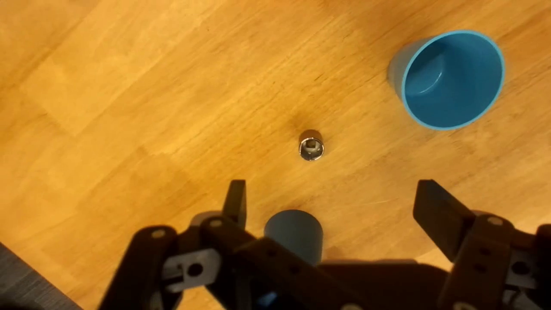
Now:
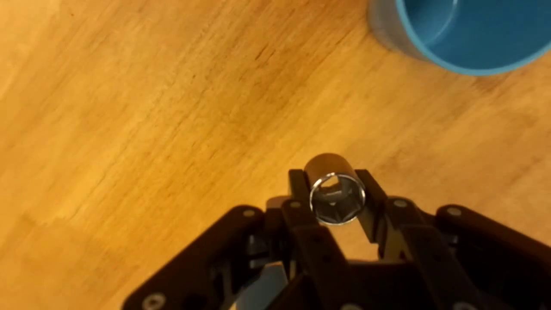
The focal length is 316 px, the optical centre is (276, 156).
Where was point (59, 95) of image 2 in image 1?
[185, 77]
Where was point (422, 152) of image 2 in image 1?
[402, 156]
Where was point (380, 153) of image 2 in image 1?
[377, 152]
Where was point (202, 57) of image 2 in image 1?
[281, 72]
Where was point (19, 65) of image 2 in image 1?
[165, 54]
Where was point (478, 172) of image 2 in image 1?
[434, 175]
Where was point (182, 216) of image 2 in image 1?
[243, 167]
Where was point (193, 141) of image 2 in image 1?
[263, 122]
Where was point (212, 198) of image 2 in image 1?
[266, 159]
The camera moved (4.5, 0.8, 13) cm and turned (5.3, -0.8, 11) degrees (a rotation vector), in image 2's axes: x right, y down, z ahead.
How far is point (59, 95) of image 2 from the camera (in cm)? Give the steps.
In image 1: (185, 77)
Lens distortion: small
Without the rotation = (185, 77) rotated by (-5.3, 0.8, -11) degrees = (181, 125)
Parallax in x = 181 - 59 = 122 px
Pixels from centre = 181 - 276 = -95 px
Depth = (focal length · move right - pixels from centre · move ahead) / parallax = (316 · 4.5 - (-95) · 13) / 122 = (1422 - (-1235)) / 122 = 2657 / 122 = 21.8 cm
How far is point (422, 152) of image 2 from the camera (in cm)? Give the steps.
In image 1: (402, 156)
Lens distortion: small
Without the rotation = (402, 156) rotated by (-5.3, 0.8, -11) degrees = (408, 161)
Parallax in x = 408 - 422 = -14 px
Pixels from centre = 408 - 276 = 132 px
Depth = (focal length · move right - pixels from centre · move ahead) / parallax = (316 · 4.5 - 132 · 13) / (-14) = (1422 - 1716) / (-14) = -294 / (-14) = 21.0 cm
